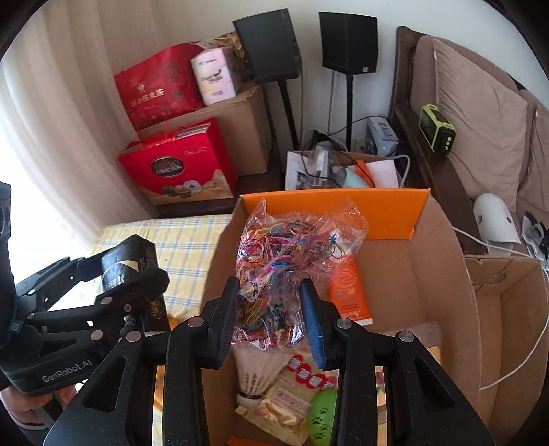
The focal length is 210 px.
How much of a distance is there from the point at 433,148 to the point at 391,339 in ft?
1.829

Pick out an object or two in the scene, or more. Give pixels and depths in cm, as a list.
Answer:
- shuttlecock (254, 377): 16.9 cm
- orange tube (346, 291): 22.6 cm
- open box (446, 273): 17.2 cm

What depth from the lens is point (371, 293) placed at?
238 mm

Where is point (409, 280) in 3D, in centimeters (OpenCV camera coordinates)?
(19.0, 7.1, 23.5)

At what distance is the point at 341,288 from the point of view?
22.9 cm

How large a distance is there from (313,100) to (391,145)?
36.9 centimetres

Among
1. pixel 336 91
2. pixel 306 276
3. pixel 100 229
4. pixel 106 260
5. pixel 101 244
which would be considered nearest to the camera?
pixel 306 276

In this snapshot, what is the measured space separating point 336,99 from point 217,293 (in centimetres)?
84.8

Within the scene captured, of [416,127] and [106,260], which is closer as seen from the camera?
[106,260]

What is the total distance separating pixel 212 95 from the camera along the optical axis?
501 millimetres

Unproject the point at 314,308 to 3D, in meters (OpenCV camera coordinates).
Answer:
(0.020, 0.036, 0.088)

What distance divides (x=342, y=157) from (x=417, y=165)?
8.96 inches

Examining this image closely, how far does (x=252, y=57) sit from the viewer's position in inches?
17.58

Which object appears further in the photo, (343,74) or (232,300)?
(343,74)

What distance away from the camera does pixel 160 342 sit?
67 mm

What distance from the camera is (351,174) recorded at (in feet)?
1.798

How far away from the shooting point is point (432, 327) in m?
0.144

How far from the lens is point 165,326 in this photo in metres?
0.130
